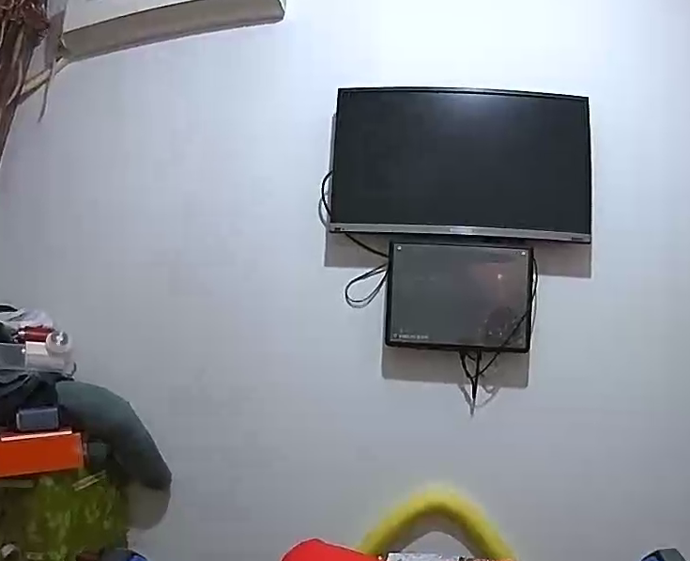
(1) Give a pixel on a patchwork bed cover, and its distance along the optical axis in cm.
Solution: Not visible.
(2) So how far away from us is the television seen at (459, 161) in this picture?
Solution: 158 cm.
